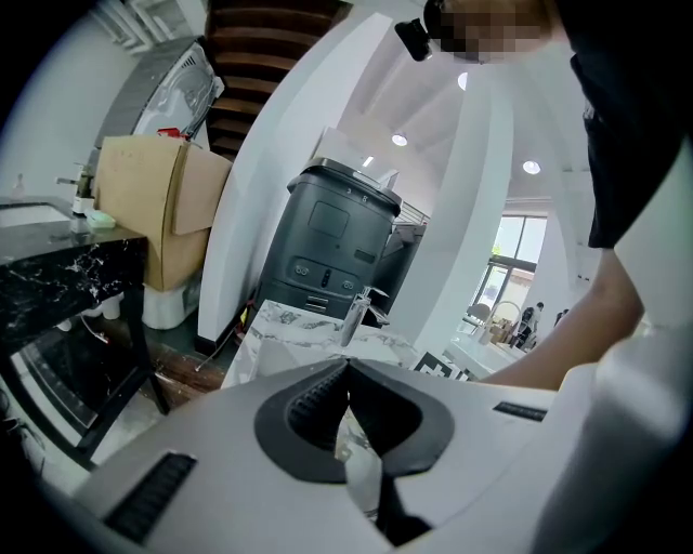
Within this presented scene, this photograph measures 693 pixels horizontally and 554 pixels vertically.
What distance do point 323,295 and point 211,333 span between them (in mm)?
556

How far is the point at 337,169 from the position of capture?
0.581m

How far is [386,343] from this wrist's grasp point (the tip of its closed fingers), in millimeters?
436

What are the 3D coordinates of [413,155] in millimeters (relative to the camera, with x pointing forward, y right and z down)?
(4289, 2165, -3993)

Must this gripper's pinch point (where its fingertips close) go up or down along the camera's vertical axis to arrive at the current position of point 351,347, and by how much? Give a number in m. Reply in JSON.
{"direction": "down", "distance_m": 0.131}

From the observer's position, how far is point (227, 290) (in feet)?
2.150

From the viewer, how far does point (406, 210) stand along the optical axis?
521.7cm

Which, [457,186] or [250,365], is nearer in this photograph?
[250,365]

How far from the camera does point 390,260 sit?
1110mm

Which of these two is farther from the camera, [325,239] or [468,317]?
[468,317]

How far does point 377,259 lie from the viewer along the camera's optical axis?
805 mm

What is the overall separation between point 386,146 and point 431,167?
169.7cm

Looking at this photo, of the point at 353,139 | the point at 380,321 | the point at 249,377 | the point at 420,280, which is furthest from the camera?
the point at 353,139

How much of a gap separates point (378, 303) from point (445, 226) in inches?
25.58

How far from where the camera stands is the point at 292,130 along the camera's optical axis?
0.625m

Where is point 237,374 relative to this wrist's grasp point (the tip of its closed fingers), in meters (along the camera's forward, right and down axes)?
(0.064, -0.149, 0.072)

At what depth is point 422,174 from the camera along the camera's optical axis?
178.06 inches

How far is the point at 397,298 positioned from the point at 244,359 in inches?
27.41

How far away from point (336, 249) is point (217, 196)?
20.51 inches

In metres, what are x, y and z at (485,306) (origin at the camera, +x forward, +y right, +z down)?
(2.155, 2.263, 0.443)

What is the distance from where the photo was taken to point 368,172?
15.436ft

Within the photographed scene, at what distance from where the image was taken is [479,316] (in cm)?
216.5

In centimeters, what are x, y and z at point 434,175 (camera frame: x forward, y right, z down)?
(456.9, 300.0, -349.6)

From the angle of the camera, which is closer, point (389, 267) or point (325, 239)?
point (325, 239)

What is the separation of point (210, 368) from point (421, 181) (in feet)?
20.448

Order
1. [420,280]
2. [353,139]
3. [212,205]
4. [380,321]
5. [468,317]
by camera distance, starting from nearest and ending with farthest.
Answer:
[380,321], [212,205], [420,280], [468,317], [353,139]

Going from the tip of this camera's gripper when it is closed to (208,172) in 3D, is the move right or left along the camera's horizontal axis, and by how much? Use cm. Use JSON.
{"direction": "left", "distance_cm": 43.2}
